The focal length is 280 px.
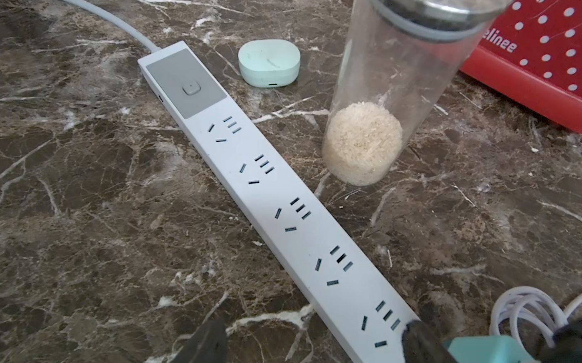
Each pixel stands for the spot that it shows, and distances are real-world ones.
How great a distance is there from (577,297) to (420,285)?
0.13 meters

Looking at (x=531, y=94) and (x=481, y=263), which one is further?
(x=531, y=94)

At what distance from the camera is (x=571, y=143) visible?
0.27 m

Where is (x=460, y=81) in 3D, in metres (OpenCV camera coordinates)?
(0.192, -0.106, 0.301)

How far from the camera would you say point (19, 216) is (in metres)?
0.22

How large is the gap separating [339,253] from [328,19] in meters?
0.27

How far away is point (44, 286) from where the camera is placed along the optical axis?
0.657ft

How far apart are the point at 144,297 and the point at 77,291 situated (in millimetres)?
43

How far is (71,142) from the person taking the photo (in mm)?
247

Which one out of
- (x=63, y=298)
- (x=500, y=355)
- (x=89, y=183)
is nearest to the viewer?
(x=500, y=355)

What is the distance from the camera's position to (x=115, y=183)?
0.765 ft

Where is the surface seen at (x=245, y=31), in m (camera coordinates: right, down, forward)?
(-0.049, -0.159, 0.317)

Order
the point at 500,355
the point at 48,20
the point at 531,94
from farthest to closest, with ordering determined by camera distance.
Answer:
the point at 48,20 → the point at 531,94 → the point at 500,355

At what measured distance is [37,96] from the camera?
0.873 ft

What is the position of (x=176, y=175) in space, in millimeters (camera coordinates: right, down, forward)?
(-92, -5, 238)

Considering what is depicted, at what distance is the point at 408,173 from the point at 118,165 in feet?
0.81

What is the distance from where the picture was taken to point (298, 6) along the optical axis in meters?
0.34

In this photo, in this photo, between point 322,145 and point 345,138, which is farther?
point 322,145

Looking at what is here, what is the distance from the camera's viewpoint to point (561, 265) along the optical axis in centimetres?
21.7

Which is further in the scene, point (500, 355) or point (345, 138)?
point (345, 138)

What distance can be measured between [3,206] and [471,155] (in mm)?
389

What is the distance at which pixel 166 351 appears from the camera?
0.609ft

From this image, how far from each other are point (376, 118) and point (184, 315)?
0.569ft
